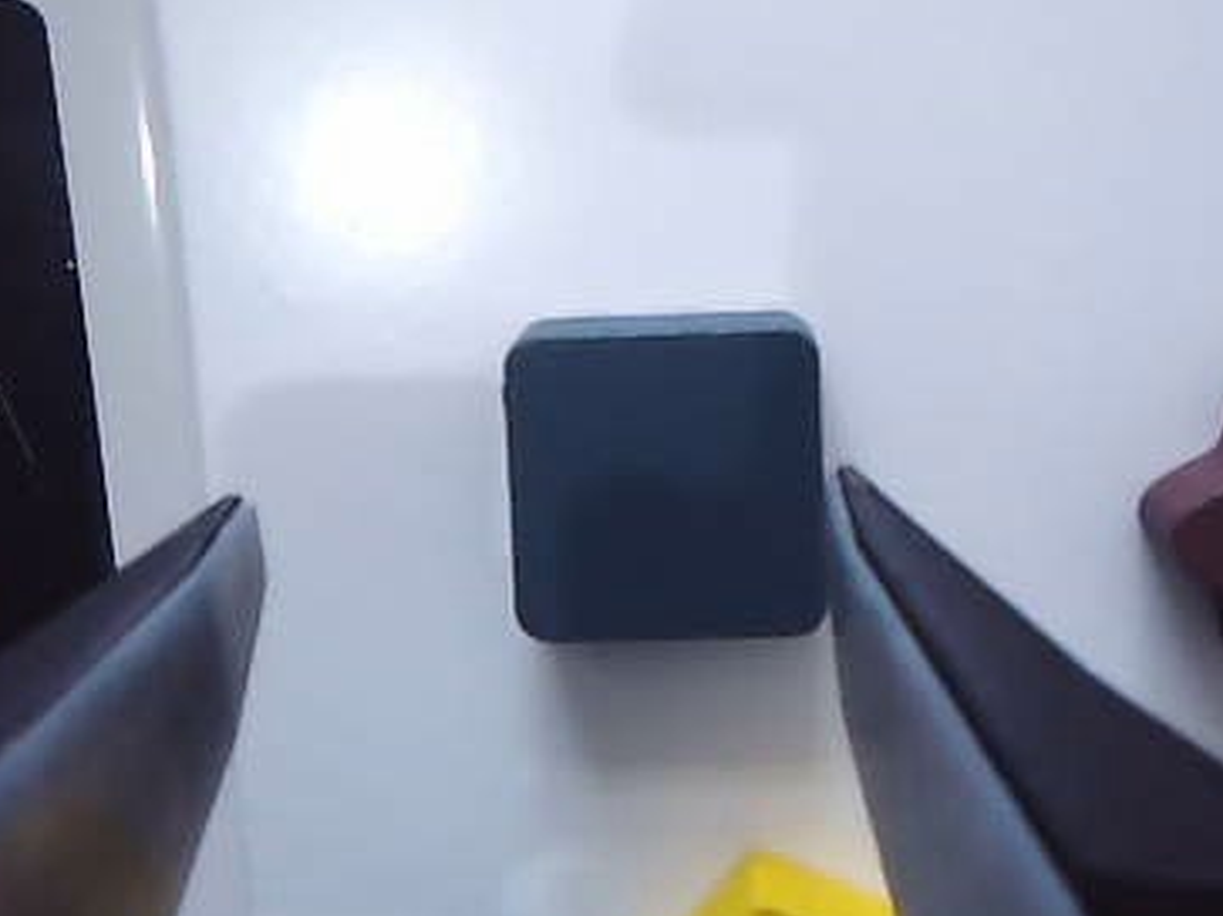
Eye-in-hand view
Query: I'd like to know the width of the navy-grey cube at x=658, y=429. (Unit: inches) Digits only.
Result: 1.2
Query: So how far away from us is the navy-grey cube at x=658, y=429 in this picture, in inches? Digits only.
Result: 6.0
